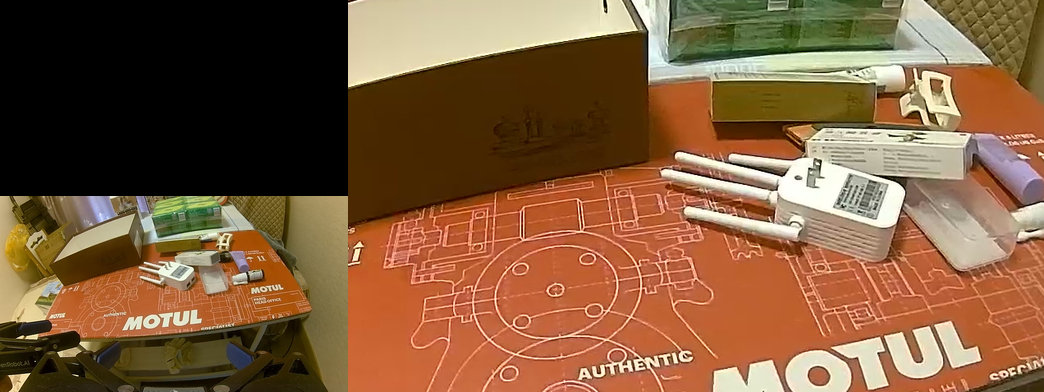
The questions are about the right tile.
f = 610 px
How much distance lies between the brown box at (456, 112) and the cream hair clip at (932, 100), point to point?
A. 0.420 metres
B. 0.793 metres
A. 0.420 metres
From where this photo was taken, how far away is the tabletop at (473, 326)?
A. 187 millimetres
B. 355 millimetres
B. 355 millimetres
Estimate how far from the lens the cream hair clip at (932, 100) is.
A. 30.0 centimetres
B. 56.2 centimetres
B. 56.2 centimetres
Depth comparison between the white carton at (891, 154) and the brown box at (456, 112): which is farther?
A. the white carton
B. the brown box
A. the white carton
